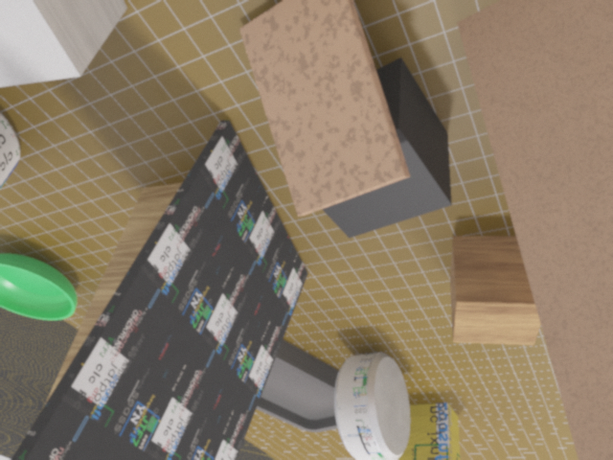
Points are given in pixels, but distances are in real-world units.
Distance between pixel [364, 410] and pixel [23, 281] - 29.5 cm
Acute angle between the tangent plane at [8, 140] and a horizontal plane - 90°
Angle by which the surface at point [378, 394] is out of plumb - 0°
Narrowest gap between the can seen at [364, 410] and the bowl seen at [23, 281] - 21.8 cm
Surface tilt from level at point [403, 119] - 90°
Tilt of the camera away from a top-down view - 51°
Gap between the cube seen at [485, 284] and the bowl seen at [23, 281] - 28.6 cm
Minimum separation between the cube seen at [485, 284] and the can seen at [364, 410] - 10.1 cm
